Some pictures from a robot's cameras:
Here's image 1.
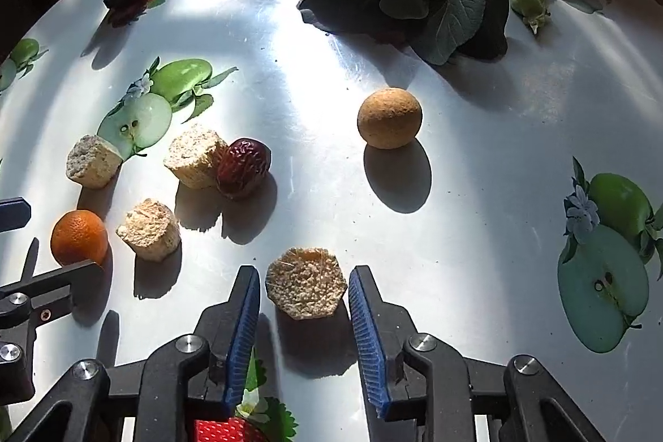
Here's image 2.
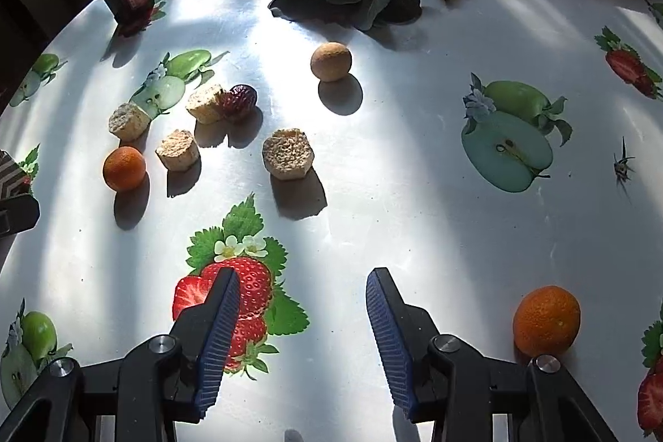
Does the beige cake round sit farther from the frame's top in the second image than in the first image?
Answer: No.
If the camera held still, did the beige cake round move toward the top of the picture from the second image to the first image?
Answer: No.
